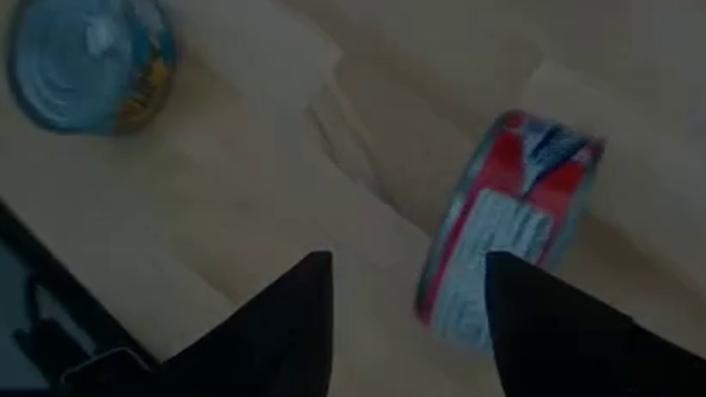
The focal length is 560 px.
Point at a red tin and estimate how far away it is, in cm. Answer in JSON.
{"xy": [504, 229], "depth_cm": 16.1}
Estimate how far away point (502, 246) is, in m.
0.161
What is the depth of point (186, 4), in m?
0.297
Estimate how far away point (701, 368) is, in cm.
6.1
